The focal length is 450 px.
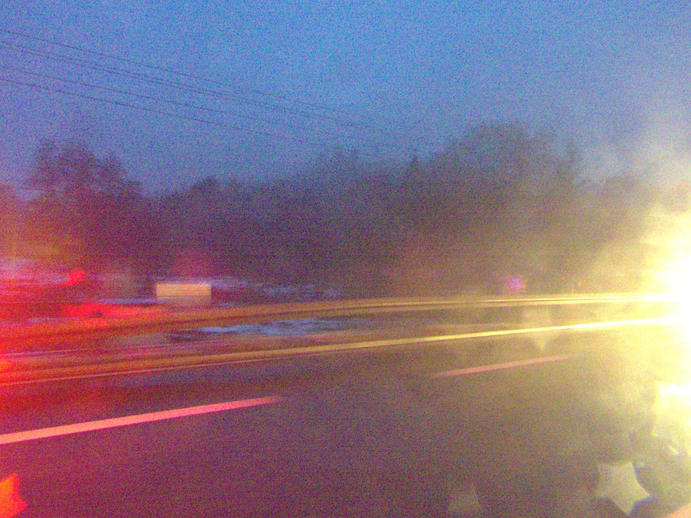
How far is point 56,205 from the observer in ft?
229

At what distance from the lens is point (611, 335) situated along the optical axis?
441 inches

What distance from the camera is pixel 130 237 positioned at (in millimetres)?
77220

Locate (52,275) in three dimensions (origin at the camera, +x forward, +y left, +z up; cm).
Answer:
(7345, 4952, -261)

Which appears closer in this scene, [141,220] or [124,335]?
[124,335]

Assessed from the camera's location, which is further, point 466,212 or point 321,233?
point 321,233

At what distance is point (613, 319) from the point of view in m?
13.6

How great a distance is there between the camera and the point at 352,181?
58724 millimetres

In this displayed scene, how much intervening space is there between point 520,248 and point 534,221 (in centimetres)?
3757

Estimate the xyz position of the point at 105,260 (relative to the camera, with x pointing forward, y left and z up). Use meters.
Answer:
(74.57, 40.87, -0.15)

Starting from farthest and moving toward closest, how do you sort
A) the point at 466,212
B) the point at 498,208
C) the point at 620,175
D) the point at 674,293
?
the point at 466,212 > the point at 498,208 > the point at 620,175 > the point at 674,293

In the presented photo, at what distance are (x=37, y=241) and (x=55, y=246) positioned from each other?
439 cm

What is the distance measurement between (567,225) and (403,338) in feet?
99.4

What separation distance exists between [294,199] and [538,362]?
66343 millimetres

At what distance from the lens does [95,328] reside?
260 inches

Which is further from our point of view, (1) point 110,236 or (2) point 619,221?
(1) point 110,236

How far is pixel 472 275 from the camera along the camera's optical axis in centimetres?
3494

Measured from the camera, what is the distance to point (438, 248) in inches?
1183

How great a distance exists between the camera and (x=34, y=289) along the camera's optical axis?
56.1 meters

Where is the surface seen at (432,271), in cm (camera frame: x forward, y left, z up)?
(3045, -584, -83)

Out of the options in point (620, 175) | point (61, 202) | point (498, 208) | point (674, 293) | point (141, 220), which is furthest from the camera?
point (141, 220)

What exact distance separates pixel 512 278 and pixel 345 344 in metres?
23.7

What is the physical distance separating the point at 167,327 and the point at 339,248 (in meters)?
48.9
